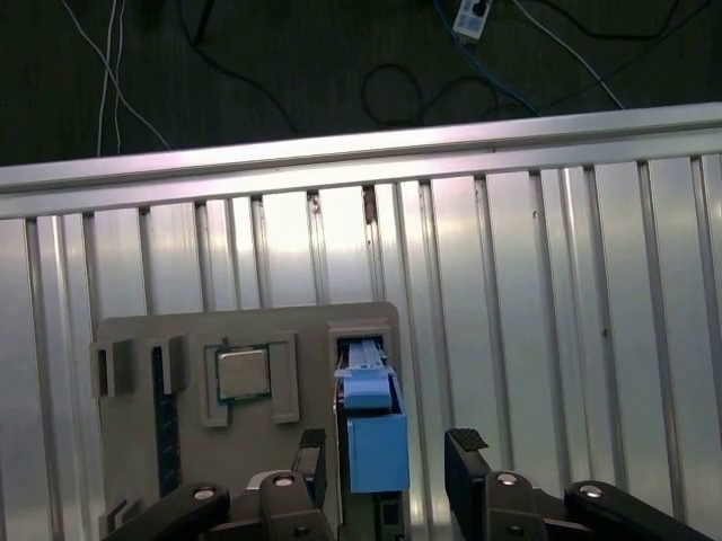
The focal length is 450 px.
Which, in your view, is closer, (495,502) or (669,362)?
(495,502)

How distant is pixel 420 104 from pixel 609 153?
0.92m

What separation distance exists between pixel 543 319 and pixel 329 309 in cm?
15.2

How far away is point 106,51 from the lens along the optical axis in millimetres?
1160

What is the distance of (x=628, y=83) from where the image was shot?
1.18 meters

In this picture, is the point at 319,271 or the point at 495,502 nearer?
the point at 495,502

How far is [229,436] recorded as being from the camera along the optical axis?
0.30m

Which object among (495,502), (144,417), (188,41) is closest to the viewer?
(495,502)

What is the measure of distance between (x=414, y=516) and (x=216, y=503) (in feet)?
0.83

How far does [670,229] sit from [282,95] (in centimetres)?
103.7

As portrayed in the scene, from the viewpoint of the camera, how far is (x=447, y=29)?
1.17 m

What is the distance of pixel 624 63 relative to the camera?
1185 millimetres

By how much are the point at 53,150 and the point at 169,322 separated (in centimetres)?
114.1

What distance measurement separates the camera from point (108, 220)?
315mm

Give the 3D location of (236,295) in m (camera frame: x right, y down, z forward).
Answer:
(-0.086, 0.014, 0.316)

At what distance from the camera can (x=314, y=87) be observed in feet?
3.81

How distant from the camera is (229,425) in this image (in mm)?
303

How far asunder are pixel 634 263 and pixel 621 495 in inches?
10.27

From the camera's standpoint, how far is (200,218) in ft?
1.05

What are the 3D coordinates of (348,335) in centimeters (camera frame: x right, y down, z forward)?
(-0.6, 3.7, 27.6)

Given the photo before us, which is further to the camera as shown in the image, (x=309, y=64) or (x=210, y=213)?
(x=309, y=64)

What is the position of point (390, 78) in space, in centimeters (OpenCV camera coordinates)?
(8.5, -51.6, 116.6)

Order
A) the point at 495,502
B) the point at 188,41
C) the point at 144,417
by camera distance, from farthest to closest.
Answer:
the point at 188,41 > the point at 144,417 > the point at 495,502
